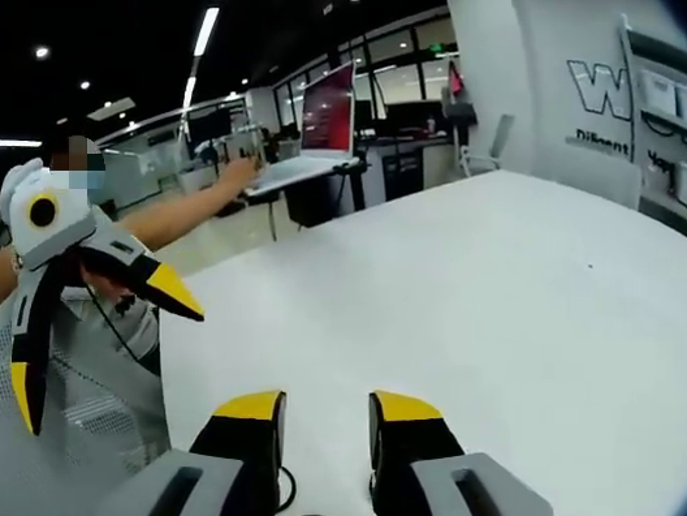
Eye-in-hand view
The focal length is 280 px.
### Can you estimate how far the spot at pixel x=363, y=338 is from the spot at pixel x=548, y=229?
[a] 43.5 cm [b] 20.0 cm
a

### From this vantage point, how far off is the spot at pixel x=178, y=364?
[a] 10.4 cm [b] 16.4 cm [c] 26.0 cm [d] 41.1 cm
c

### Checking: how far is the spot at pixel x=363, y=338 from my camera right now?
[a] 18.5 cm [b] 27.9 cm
b

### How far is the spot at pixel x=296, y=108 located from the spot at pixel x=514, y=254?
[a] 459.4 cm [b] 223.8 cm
a

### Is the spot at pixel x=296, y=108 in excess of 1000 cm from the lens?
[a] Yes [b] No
b

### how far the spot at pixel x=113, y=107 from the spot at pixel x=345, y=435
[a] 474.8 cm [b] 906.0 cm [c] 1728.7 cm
a

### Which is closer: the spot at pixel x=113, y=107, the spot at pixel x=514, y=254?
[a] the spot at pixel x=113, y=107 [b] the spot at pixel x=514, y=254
b

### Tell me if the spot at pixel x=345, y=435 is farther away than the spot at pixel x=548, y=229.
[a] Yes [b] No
b

